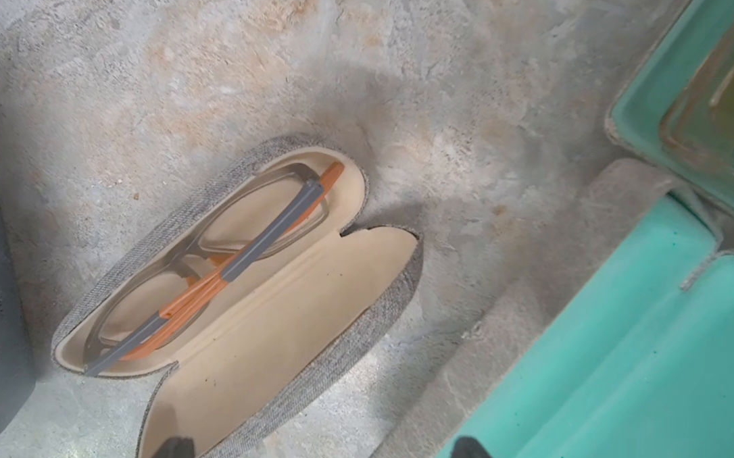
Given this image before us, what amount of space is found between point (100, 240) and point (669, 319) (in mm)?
267

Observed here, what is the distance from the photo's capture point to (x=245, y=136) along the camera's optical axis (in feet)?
0.699

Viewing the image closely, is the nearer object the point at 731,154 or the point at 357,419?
the point at 731,154

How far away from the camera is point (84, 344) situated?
195 mm

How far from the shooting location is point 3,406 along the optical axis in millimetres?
221

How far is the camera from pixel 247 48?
8.07 inches

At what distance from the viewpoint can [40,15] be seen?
0.749 feet

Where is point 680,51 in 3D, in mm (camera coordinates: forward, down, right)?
(156, -55, 101)

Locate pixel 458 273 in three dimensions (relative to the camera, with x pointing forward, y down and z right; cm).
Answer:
(20.2, 1.7, 3.8)

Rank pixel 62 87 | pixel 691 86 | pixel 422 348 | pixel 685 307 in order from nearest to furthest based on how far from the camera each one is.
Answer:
pixel 691 86 < pixel 685 307 < pixel 422 348 < pixel 62 87

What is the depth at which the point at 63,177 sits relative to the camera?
0.791 ft

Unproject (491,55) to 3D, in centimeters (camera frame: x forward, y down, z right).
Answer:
(18.3, -6.5, 4.8)

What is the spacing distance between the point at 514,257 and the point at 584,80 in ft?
0.227

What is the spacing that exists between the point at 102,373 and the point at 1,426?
0.063 meters

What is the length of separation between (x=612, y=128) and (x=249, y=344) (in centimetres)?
18.0

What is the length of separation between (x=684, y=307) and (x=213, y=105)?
0.208 meters

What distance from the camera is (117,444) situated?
0.263 metres

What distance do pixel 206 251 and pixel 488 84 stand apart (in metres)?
0.130

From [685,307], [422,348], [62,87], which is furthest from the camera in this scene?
[62,87]

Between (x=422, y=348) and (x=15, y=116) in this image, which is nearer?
(x=422, y=348)

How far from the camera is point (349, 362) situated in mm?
165

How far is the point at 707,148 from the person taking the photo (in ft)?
0.521

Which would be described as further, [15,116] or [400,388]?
[15,116]
